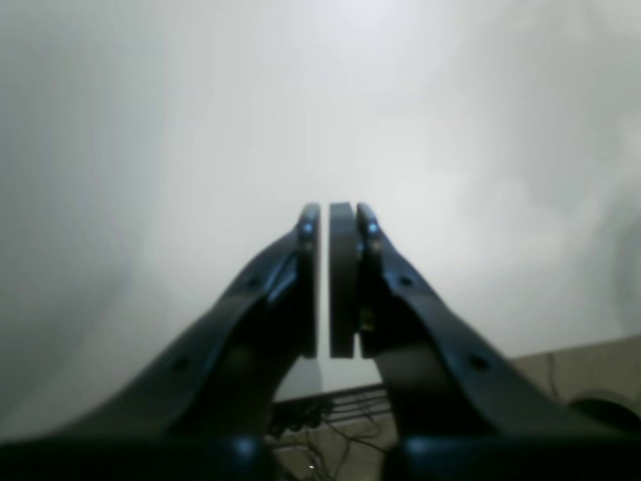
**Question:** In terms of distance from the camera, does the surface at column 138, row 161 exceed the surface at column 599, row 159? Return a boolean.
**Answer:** True

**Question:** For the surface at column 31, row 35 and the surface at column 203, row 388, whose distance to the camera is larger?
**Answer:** The surface at column 31, row 35.

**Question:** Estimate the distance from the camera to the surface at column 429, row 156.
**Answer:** 0.215 m.

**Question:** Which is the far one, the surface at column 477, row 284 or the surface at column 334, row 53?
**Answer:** The surface at column 334, row 53.

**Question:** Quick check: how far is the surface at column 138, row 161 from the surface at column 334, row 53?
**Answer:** 0.150 m.

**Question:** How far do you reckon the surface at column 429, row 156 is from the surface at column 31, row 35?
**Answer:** 0.332 m.

